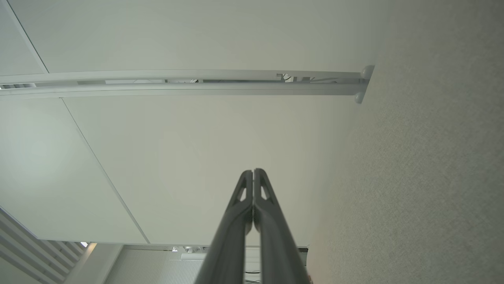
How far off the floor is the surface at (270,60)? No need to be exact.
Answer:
Around 174 mm.
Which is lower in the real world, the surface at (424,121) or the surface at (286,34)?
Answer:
The surface at (424,121).
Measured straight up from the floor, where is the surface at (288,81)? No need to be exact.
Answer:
Around 114 mm.
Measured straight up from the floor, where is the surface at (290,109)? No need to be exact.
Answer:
Around 98 mm.
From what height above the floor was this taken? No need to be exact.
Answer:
Around 171 mm.
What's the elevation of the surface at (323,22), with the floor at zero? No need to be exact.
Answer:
Around 38 mm.
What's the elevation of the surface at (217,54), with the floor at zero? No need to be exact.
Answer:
Around 330 mm.
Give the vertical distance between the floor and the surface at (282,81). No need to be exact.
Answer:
Around 133 mm.
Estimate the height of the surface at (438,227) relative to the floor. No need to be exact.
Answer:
Around 0 mm.
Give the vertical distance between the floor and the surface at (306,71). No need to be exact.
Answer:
Around 64 mm.
